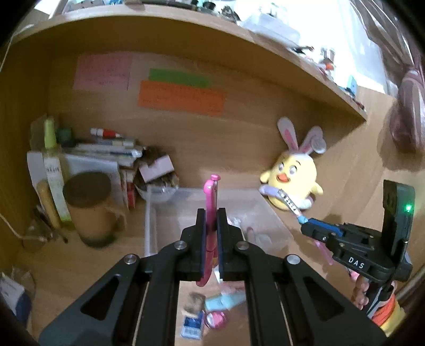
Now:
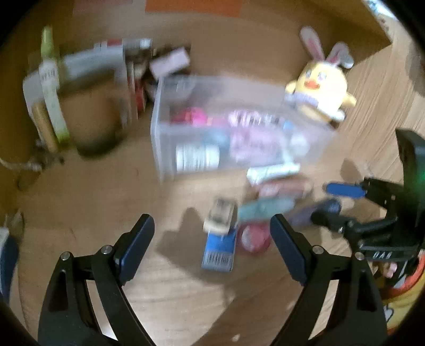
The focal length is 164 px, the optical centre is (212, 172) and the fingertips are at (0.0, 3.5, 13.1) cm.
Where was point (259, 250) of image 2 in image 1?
[219, 326]
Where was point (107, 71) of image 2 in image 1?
[104, 180]
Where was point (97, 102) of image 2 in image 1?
[99, 214]
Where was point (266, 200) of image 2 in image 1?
[226, 295]
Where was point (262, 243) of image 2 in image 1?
[221, 322]
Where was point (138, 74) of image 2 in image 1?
[130, 178]
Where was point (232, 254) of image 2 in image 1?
[200, 329]
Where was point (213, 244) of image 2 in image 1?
[187, 323]
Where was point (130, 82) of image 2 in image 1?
[123, 187]
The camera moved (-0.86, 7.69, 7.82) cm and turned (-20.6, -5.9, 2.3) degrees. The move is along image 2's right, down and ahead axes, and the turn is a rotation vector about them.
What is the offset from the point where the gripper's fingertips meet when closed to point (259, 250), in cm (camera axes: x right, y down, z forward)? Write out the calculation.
In image 1: (219, 326)
Lens distortion: too large to triangulate
Depth ≈ 14.1 cm
Right of the camera ≈ 4.5 cm
Down from the camera ≈ 7.5 cm
Offset = (right, down, depth) - fingertips = (4.5, 7.5, 14.1) - (0.0, 3.5, 13.1) = (4.5, 4.0, 1.0) cm
Between the fingers? no
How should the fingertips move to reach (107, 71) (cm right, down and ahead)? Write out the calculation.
In image 1: (104, 180)
Lens distortion: too large to triangulate
Depth ≈ 14.6 cm
Right of the camera ≈ -13.4 cm
Down from the camera ≈ -12.8 cm
Offset = (right, down, depth) - fingertips = (-13.4, -12.8, 14.6) - (0.0, 3.5, 13.1) = (-13.4, -16.3, 1.5) cm
Between the fingers? no
